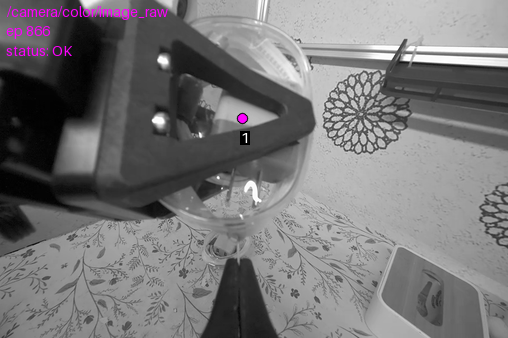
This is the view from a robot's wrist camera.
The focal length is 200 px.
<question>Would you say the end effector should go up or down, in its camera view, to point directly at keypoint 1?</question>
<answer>up</answer>
